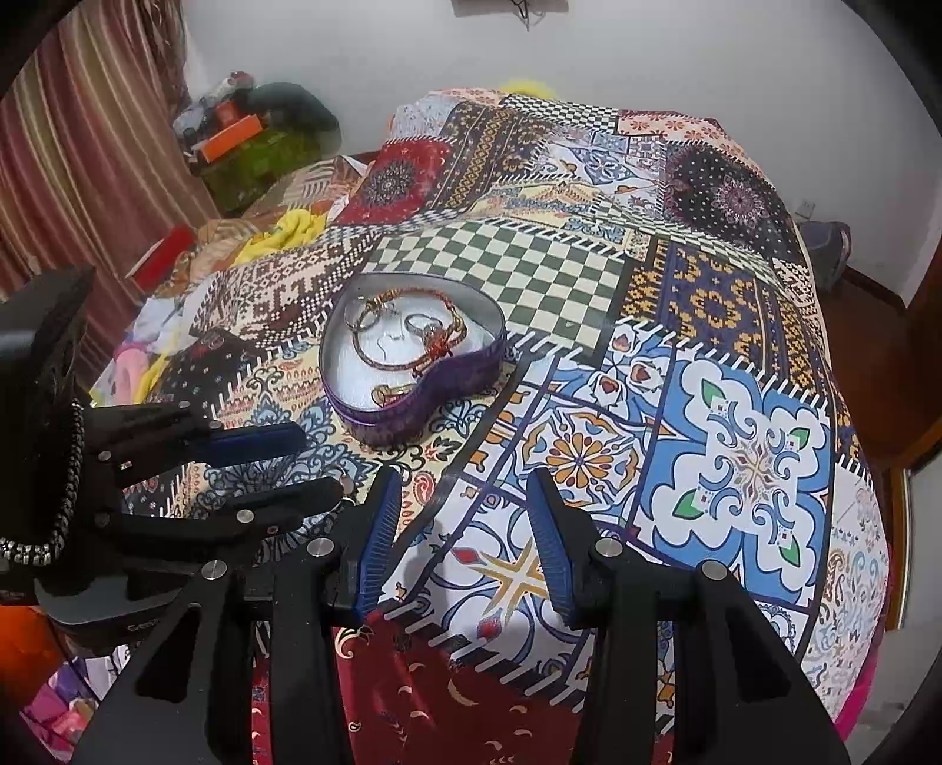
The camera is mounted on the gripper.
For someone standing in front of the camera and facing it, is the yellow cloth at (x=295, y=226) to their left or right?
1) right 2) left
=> 1)
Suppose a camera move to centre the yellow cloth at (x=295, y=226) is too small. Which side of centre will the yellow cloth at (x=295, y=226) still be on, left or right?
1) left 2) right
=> 1)
